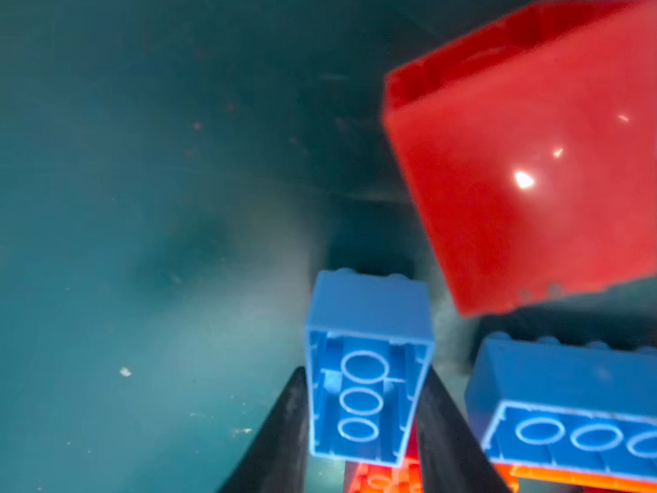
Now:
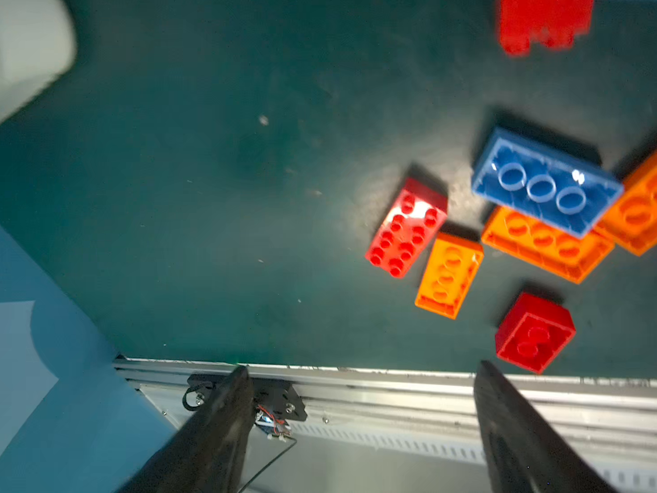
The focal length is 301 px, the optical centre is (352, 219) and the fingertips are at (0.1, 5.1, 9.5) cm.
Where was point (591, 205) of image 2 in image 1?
out of view
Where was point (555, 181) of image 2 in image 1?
[619, 428]
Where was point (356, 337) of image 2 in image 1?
out of view
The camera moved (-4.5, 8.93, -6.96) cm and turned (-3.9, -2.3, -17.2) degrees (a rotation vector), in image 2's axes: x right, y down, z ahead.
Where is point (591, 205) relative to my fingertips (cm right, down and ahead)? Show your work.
In image 1: out of view, so can't triangulate
Estimated depth ≈ 15.9 cm
Right of the camera = (x - centre x) * depth / focal length = (591 - 352) * 15.9 / 301 = 12.6 cm
Down from the camera = (y - centre y) * depth / focal length = (205 - 219) * 15.9 / 301 = -0.7 cm
From the fingertips = (right, down, depth) - fingertips = (12.6, -0.7, 15.9) - (0.1, 5.1, 9.5) = (12.5, -5.8, 6.4) cm
Is that point where the fingertips would close? no
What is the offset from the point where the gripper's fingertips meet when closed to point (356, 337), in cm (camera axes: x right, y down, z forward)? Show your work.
In image 1: out of view, so can't triangulate
Estimated depth ≈ 30.1 cm
Right of the camera ≈ 0.4 cm
Down from the camera ≈ 11.0 cm
From the fingertips = (right, down, depth) - fingertips = (0.4, 11.0, 30.1) - (0.1, 5.1, 9.5) = (0.3, 5.9, 20.6) cm
Is that point where the fingertips would close? no
